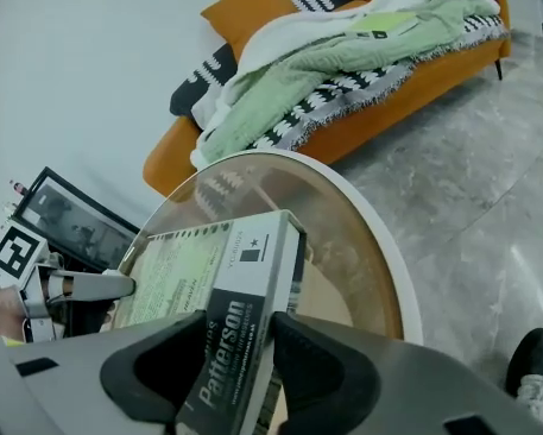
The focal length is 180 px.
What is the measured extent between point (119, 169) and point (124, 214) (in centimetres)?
47.9

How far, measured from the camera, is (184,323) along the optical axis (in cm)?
7.7

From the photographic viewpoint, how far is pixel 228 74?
749mm

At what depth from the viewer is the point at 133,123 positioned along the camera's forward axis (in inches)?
32.99

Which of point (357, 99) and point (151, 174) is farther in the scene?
point (151, 174)

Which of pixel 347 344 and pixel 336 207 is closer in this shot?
pixel 347 344

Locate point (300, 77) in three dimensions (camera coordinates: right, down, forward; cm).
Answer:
(9.2, -38.6, 43.6)

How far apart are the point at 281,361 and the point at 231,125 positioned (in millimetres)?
564

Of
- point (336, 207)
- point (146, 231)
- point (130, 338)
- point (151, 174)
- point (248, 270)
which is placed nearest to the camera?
point (130, 338)

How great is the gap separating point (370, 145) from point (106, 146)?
5.119 ft

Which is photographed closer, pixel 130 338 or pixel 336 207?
pixel 130 338

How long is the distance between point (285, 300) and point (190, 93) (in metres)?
1.063

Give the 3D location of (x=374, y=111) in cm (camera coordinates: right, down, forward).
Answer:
(31.4, -31.1, 46.9)

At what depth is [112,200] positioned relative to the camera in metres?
1.143

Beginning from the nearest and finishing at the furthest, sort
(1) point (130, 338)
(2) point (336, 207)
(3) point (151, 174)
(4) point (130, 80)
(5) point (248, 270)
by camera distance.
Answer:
(1) point (130, 338), (5) point (248, 270), (2) point (336, 207), (3) point (151, 174), (4) point (130, 80)

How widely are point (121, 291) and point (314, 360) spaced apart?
0.769 ft

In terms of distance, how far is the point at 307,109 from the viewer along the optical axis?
1.457 feet

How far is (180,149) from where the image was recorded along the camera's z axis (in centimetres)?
59.0

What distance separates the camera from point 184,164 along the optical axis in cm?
55.9

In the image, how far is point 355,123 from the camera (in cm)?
48.3

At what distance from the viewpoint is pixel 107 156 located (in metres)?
0.908

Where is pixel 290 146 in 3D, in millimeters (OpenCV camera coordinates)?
(55, -193, 480)

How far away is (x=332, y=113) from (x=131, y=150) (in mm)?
1220
